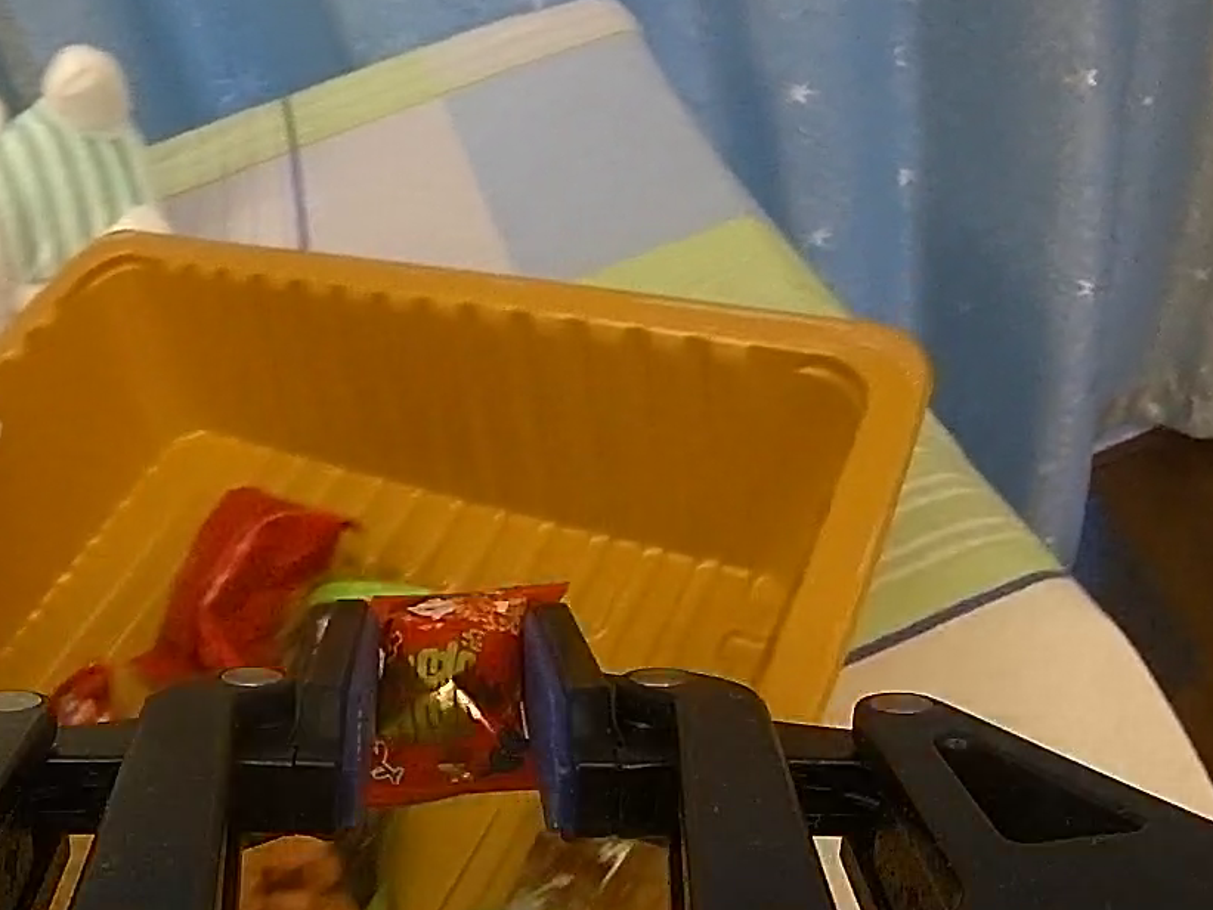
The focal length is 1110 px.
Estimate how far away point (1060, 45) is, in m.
0.614
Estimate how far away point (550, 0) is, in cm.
59.0
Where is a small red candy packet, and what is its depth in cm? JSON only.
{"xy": [448, 652], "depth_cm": 13.5}
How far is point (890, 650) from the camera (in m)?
0.246
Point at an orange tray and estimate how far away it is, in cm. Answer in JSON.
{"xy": [693, 466], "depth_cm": 26.3}
